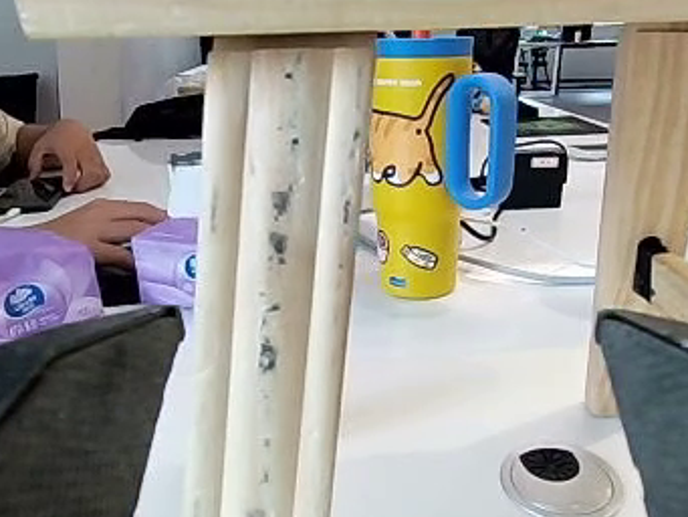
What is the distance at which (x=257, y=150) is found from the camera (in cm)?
12.5

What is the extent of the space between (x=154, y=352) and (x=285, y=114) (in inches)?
2.23

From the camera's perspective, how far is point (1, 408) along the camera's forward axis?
62 mm

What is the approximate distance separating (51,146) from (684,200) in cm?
91.8

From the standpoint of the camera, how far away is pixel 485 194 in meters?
0.454

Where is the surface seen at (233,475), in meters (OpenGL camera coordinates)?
(-0.025, -0.049, -0.136)

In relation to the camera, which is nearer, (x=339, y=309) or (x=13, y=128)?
(x=339, y=309)

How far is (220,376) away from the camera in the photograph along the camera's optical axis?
13.4 cm

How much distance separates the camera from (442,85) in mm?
455

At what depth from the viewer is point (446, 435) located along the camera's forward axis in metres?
0.337

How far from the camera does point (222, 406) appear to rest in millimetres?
135

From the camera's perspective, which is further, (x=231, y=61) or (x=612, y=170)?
(x=612, y=170)

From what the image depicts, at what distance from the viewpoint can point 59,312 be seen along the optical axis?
0.475 m

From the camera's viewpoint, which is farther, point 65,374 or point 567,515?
point 567,515

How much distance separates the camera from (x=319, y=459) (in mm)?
137

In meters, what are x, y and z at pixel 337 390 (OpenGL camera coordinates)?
(-0.001, -0.030, -0.136)

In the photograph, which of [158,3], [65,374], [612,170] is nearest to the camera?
[65,374]

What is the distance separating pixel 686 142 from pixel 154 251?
0.390 m

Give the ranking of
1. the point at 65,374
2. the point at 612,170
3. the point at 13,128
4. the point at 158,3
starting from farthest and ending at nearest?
the point at 13,128 > the point at 612,170 > the point at 158,3 > the point at 65,374

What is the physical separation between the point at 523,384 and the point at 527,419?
37mm

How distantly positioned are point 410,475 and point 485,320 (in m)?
0.193

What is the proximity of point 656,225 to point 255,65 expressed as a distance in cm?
21.9

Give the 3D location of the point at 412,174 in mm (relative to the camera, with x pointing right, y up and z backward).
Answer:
(54, 66, -480)
